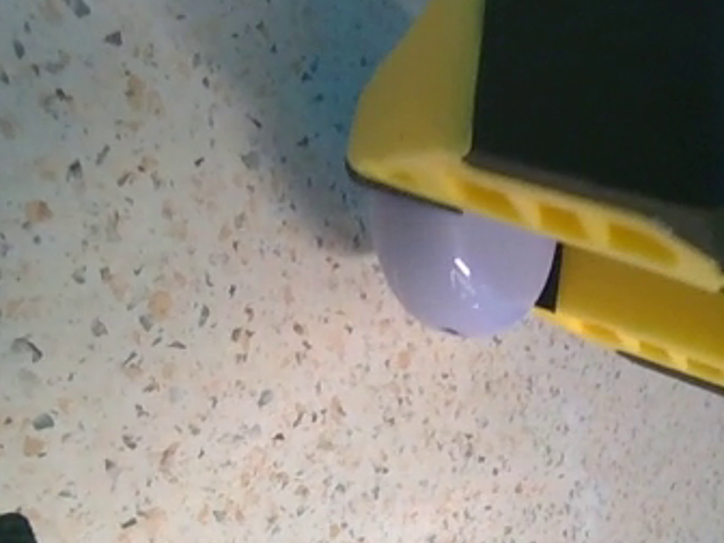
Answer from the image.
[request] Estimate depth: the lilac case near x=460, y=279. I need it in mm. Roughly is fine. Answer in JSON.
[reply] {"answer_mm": 144}
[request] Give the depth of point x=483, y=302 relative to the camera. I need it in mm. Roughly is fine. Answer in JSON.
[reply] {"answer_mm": 149}
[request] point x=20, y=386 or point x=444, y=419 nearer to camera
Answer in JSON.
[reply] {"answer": "point x=20, y=386"}
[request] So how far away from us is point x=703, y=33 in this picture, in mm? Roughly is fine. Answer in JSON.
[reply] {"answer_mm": 91}
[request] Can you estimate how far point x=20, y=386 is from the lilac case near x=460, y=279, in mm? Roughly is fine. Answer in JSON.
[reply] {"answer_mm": 70}
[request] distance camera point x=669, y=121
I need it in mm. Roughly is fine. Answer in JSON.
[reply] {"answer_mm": 90}
